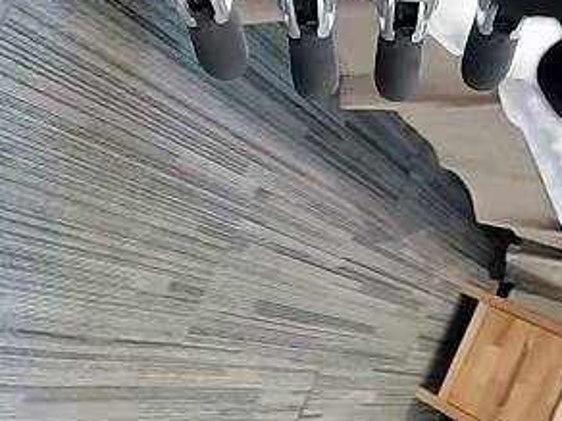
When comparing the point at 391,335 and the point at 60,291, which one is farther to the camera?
the point at 391,335

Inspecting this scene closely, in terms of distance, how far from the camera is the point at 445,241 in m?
1.64

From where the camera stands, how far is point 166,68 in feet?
2.81

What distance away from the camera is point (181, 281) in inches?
39.56

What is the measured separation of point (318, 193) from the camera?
1.17 meters

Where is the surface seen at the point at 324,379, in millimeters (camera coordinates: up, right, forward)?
(-400, 103, 1425)

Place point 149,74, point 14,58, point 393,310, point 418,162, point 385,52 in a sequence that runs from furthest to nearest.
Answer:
point 393,310 → point 418,162 → point 149,74 → point 14,58 → point 385,52

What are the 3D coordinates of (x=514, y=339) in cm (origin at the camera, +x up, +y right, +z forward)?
(-40.2, 72.4, 177.3)

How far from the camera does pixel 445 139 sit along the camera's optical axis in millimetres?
875

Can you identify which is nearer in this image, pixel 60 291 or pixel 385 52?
pixel 385 52

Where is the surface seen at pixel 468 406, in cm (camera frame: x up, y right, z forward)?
(-61.5, 58.2, 180.1)

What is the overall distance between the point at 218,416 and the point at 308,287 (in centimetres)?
29.9

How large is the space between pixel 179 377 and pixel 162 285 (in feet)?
0.65

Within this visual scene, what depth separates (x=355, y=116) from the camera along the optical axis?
117.0cm

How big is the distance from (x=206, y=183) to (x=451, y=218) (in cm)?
87.9

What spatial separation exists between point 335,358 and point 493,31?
4.438 ft

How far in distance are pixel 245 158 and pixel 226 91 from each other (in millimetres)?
120

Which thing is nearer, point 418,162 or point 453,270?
point 418,162

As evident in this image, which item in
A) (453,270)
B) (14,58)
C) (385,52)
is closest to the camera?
(385,52)

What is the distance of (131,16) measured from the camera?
2.617 feet

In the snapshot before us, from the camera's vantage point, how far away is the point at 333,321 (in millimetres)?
1374

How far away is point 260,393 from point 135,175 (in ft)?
1.94

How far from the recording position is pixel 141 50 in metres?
0.82
